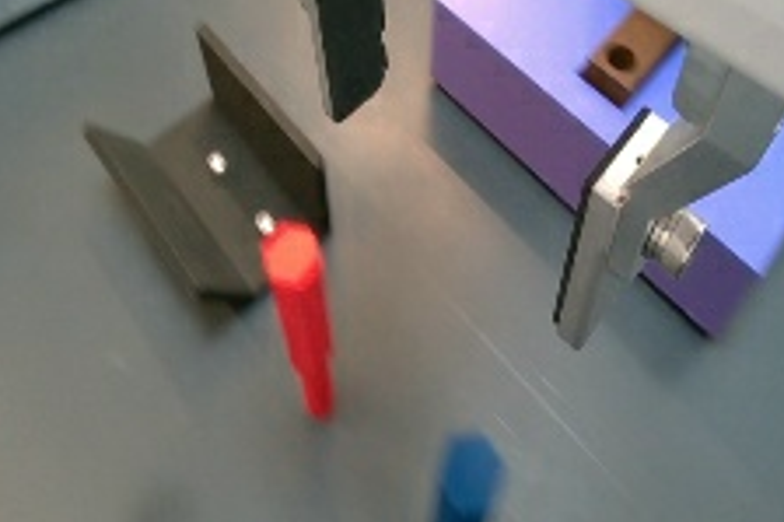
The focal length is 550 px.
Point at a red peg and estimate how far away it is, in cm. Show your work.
Location: (292, 261)
Edges: (284, 325), (327, 313)
Apparent size = √((327 − 284)² + (325 − 313)²) = 45 px
True size ≈ 1.8 cm
Depth = focal length × true size / apparent size = 550 × 1.8 / 45 = 22.0 cm
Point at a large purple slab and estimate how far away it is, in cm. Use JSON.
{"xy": [516, 29], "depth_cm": 34.3}
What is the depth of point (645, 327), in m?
0.32
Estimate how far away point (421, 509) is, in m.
0.27
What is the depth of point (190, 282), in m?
0.28
